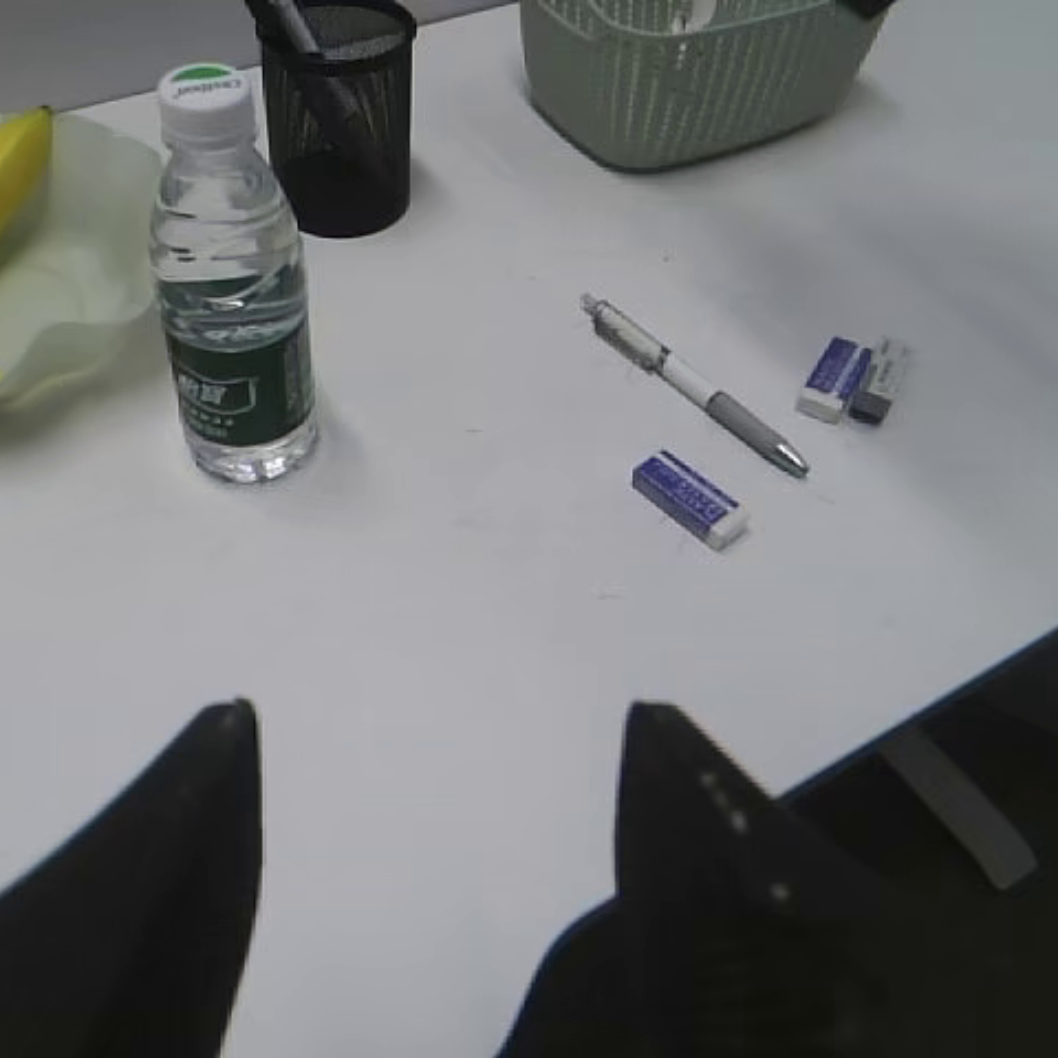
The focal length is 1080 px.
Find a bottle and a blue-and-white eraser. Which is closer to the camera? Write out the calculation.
Bottle: pixel (228, 258), depth ≈ 39.5 cm
Blue-and-white eraser: pixel (664, 479), depth ≈ 46.7 cm
Comparison: 39.5 < 46.7
Closer to the camera: bottle
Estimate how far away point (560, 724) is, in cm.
40.1
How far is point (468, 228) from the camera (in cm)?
60.7
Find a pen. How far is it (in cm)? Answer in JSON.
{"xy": [616, 329], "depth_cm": 54.5}
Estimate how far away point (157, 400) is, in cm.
51.0
